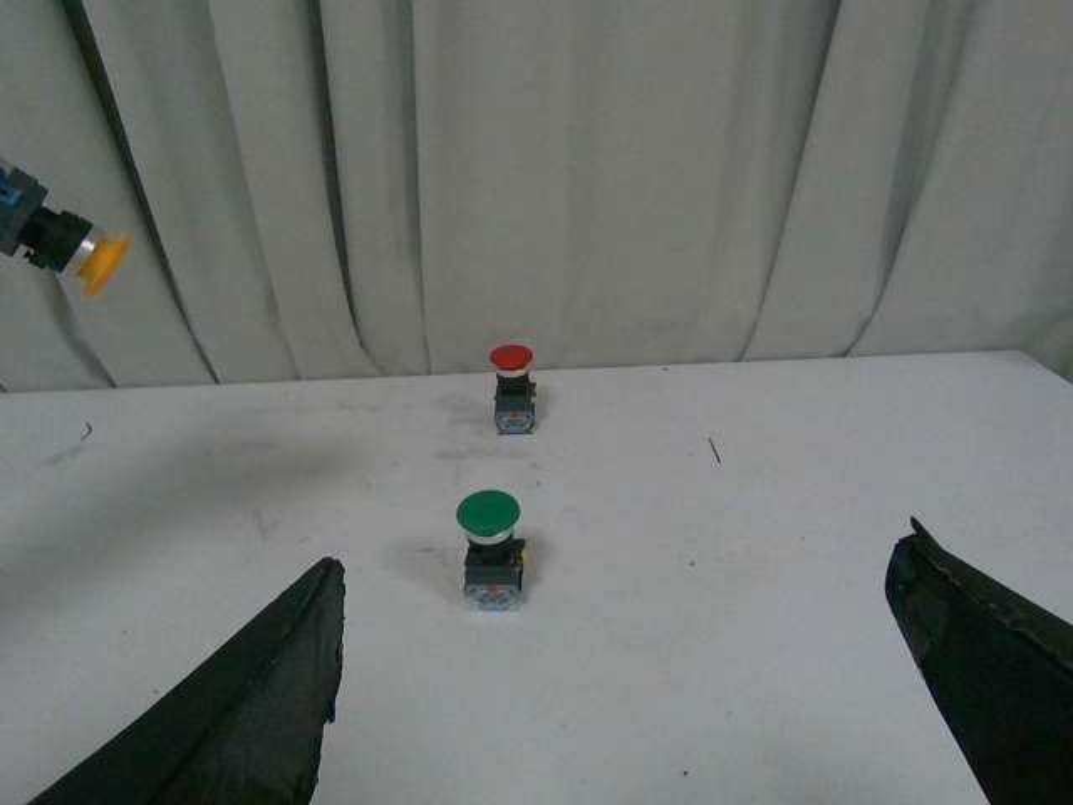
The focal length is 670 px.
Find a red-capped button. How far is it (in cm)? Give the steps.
Position in the image: (512, 356)
Edges: (490, 358), (532, 358)
Size in pixels = 532 - 490 = 42 px
Physical size ≈ 3.6 cm
Depth = focal length × physical size / size in pixels = 670 × 3.6 / 42 = 57.4 cm
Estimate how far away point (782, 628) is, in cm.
41.7
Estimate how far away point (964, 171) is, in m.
0.593
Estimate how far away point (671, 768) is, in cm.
34.1
